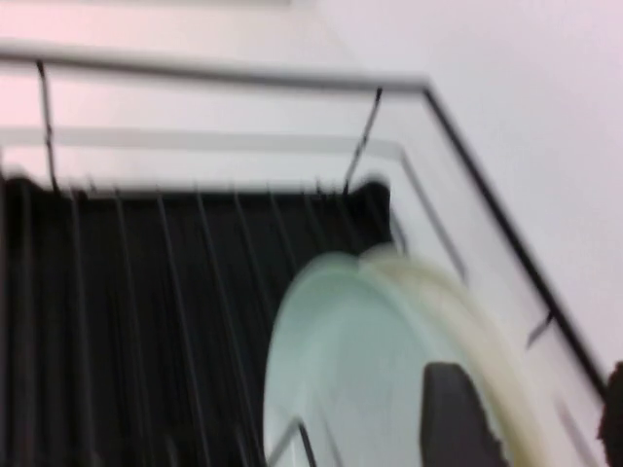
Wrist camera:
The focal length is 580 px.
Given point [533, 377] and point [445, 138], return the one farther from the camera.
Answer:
point [445, 138]
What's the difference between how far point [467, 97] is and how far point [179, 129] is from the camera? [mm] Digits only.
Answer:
102
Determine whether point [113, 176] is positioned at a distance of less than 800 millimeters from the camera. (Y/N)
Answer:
Y
